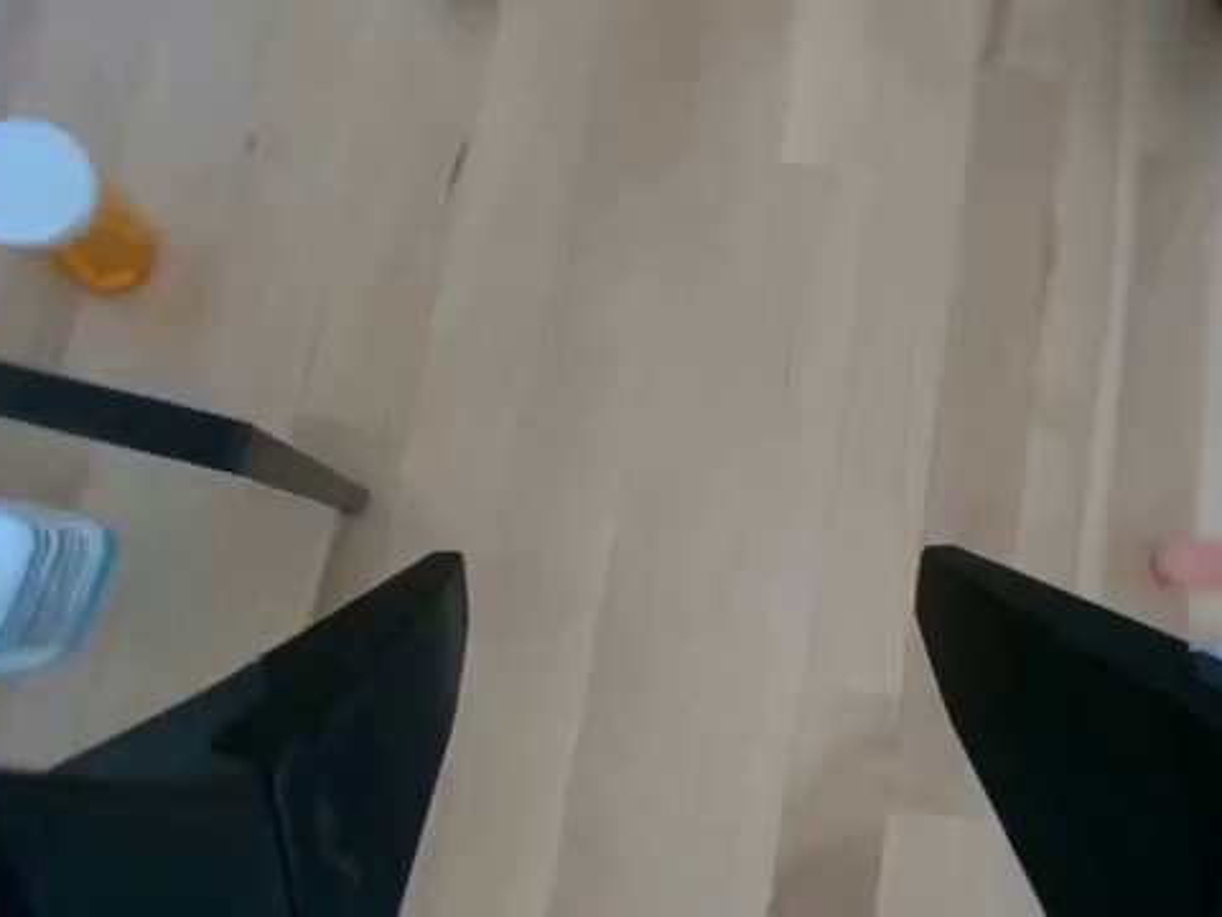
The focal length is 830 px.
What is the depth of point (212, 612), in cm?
28.9
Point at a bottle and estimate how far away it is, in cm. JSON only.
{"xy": [34, 202], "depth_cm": 27.8}
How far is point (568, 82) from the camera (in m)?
0.384
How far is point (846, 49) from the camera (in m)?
0.408
